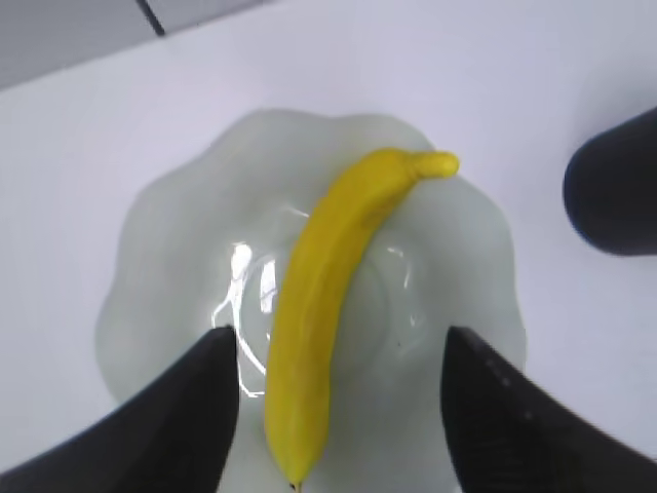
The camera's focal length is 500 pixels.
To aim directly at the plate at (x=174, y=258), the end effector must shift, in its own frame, down.
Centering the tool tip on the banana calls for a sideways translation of 0.6 cm to the left.
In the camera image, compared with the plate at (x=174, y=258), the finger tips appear lower.
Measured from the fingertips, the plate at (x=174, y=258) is 18.5 cm away.
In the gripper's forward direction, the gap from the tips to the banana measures 14.8 cm.
